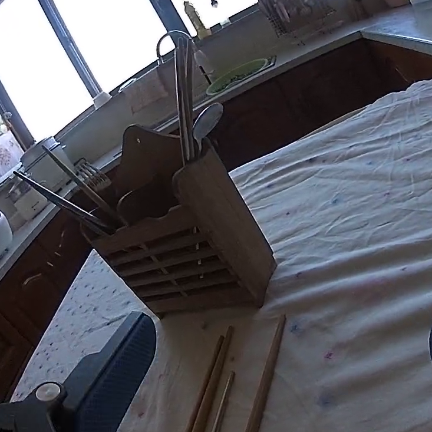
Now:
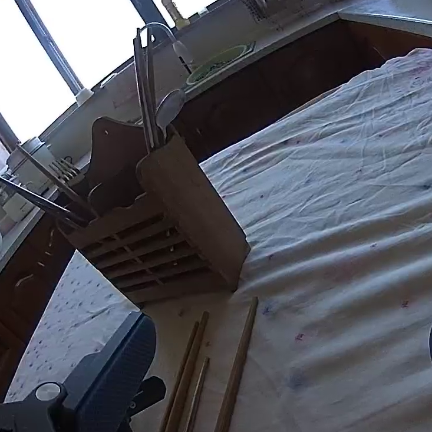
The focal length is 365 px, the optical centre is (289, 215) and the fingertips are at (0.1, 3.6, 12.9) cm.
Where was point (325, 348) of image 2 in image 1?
[354, 368]
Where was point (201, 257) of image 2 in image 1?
[231, 272]
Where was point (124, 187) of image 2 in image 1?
[154, 197]
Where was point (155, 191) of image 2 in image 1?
[190, 204]
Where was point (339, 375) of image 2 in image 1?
[367, 395]
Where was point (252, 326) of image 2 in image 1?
[279, 343]
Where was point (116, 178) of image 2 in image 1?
[146, 188]
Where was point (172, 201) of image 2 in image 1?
[205, 215]
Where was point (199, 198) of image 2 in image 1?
[231, 213]
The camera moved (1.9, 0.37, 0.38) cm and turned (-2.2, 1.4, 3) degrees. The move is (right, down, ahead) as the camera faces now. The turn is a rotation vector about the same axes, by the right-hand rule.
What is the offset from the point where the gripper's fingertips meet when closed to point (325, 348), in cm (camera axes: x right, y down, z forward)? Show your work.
Same point in image 1: (354, 368)
Lens distortion: too large to triangulate
Estimated depth ≈ 22.0 cm
Right of the camera ≈ 2.3 cm
Down from the camera ≈ 8.5 cm
From the fingertips = (right, down, depth) − fingertips = (2.3, 8.5, 22.0) − (0.1, 3.6, 12.9) = (2.2, 4.9, 9.1) cm
Would the fingertips close on that exact spot? no
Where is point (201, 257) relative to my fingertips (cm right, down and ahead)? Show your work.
Same point in image 1: (231, 272)
Lens distortion: small
Without the rotation = (231, 272) rotated by (2.2, -1.4, -3) degrees = (225, 261)
Parallax in x = 225 − 201 = 24 px
Pixels from centre = 225 − 289 = -64 px
Depth = (focal length × move right − pixels from centre × move ahead) / parallax = (365 × 1.9 − (-64) × 0.38) / 24 = (693.5 − (-24.32)) / 24 = 717.82 / 24 = 29.9 cm
Right of the camera ≈ -7.4 cm
Down from the camera ≈ 3.6 cm
From the fingertips = (right, down, depth) − fingertips = (-7.4, 3.6, 29.9) − (0.1, 3.6, 12.9) = (-7.5, 0.0, 17.0) cm
Would the fingertips close on that exact spot? no
